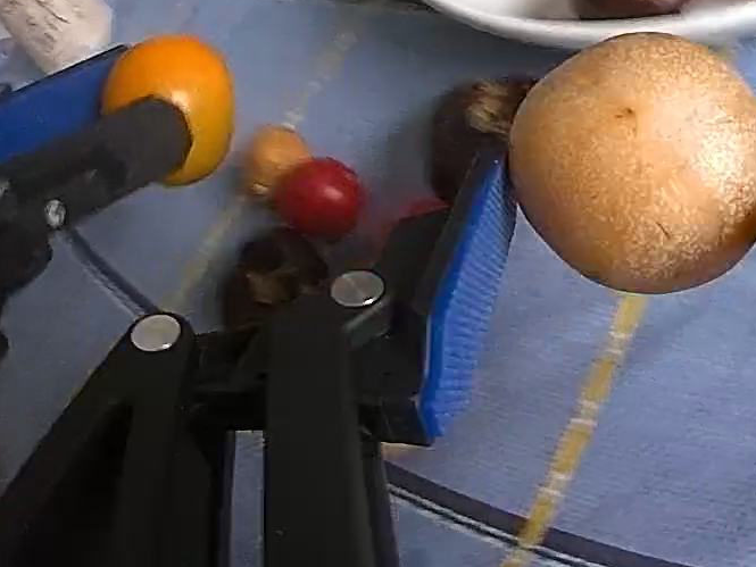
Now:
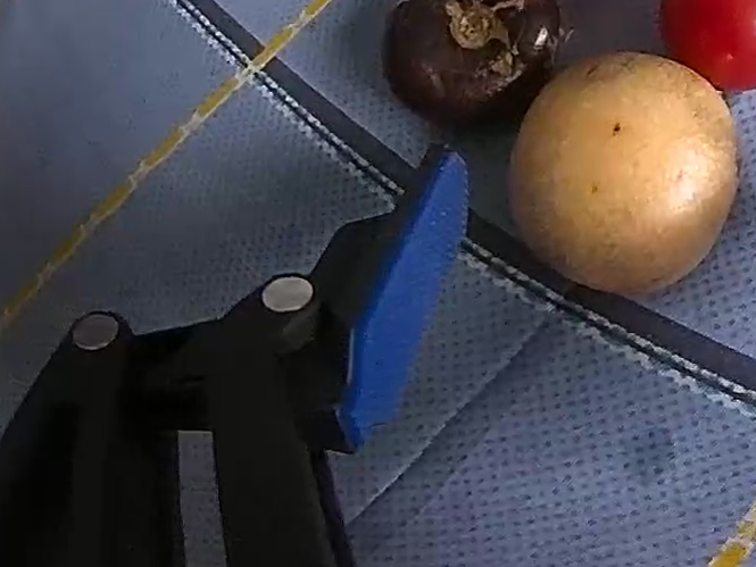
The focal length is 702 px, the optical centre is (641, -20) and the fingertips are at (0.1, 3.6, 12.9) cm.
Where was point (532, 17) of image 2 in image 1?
[304, 275]
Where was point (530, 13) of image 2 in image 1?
[302, 272]
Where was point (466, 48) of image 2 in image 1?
[265, 303]
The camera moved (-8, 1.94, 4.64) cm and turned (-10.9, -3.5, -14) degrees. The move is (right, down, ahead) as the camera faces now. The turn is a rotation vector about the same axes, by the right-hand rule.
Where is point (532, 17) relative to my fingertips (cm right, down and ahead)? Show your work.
In image 1: (304, 275)
Lens distortion: too large to triangulate
Depth by eye ≈ 14.5 cm
Right of the camera = (x - centre x) × depth / focal length = (532 - 641) × 14.5 / 702 = -2.3 cm
Down from the camera = (y - centre y) × depth / focal length = (17 - (-20)) × 14.5 / 702 = 0.8 cm
Offset = (right, down, depth) - fingertips = (-2.3, 0.8, 14.5) - (0.1, 3.6, 12.9) = (-2.4, -2.8, 1.6) cm
If I closed now, would that point be between the fingertips? no
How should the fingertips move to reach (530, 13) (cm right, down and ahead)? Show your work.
In image 1: (302, 272)
Lens distortion: too large to triangulate
Depth by eye ≈ 14.5 cm
Right of the camera = (x - centre x) × depth / focal length = (530 - 641) × 14.5 / 702 = -2.3 cm
Down from the camera = (y - centre y) × depth / focal length = (13 - (-20)) × 14.5 / 702 = 0.7 cm
Offset = (right, down, depth) - fingertips = (-2.3, 0.7, 14.5) - (0.1, 3.6, 12.9) = (-2.4, -2.9, 1.6) cm
If I closed now, would that point be between the fingertips? no
